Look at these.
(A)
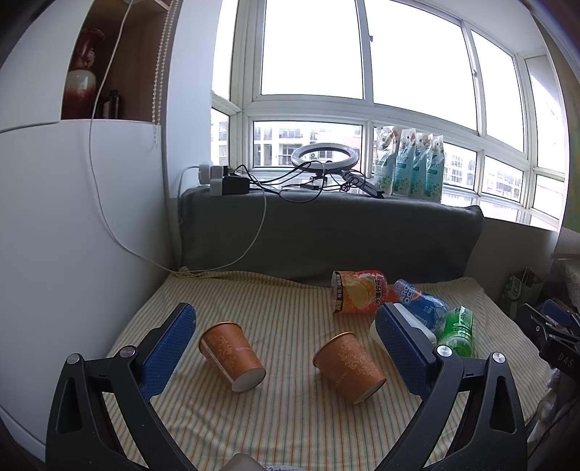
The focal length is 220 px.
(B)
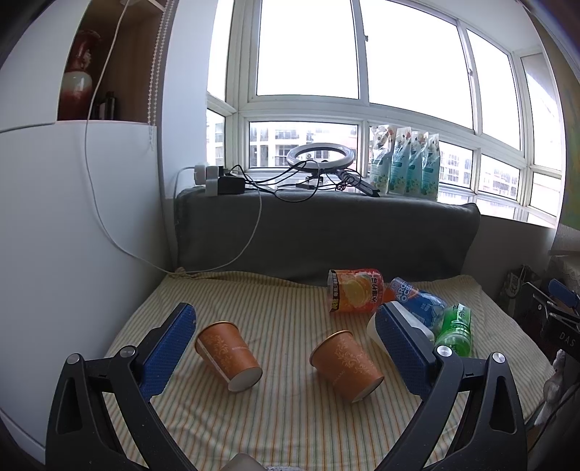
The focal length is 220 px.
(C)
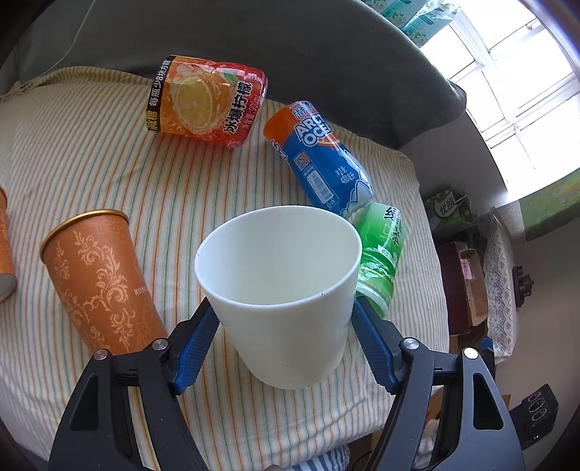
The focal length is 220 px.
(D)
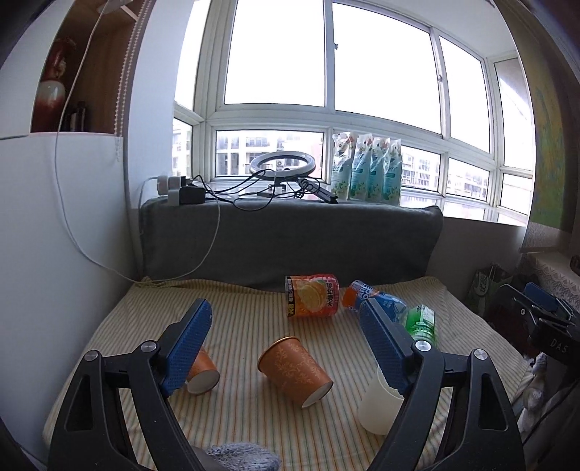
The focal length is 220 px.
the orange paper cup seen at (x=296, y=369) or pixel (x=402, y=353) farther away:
The orange paper cup seen at (x=296, y=369)
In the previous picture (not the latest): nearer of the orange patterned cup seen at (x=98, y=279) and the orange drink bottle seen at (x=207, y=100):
The orange patterned cup
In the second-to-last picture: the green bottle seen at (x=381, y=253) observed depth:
18cm
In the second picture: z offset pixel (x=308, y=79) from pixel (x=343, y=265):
49cm
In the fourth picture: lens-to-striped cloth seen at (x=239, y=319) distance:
40cm
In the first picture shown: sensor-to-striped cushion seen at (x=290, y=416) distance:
21cm
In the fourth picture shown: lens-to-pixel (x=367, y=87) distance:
108cm
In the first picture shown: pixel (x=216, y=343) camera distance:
25cm
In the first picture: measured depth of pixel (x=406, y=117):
100cm
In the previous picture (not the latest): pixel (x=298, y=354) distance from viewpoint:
9cm
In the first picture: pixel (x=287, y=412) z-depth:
21cm
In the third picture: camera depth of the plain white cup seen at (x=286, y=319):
7cm
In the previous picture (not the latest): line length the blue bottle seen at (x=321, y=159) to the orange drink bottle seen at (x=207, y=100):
11cm
